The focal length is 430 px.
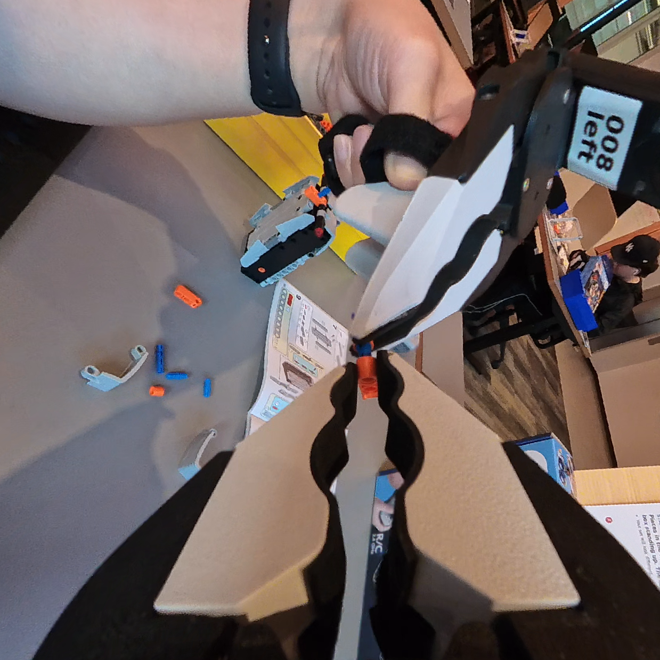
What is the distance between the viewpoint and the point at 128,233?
1.295 ft

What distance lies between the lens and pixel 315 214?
427 mm

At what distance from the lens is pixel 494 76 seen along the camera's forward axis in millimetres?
172

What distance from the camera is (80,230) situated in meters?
0.364

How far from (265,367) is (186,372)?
0.259ft

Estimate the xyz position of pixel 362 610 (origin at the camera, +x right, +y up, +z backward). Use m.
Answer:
(0.036, -0.305, -0.418)

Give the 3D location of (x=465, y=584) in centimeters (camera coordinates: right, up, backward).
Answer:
(2.1, -3.9, -5.9)

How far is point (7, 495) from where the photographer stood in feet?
0.853

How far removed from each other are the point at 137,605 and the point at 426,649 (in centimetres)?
39.6

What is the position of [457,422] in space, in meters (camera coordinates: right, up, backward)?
(0.031, -0.023, -0.097)

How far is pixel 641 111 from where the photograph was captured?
185 mm

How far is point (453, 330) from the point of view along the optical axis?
88.9 centimetres

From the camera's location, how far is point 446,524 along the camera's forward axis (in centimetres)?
7.0

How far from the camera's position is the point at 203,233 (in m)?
0.458

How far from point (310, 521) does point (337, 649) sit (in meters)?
0.416
